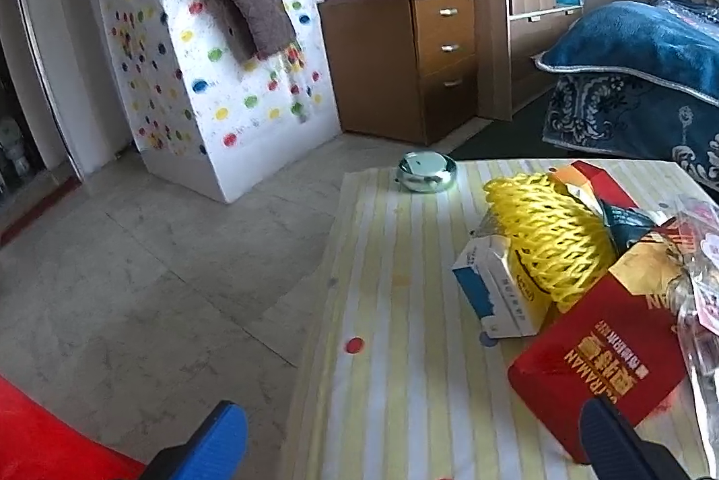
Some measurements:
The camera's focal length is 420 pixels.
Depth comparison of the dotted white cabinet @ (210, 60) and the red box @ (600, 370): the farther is the dotted white cabinet.
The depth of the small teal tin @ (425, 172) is 435 millimetres.
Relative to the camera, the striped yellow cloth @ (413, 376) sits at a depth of 275 millimetres.
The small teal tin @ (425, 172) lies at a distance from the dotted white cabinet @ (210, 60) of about 1083 millimetres.
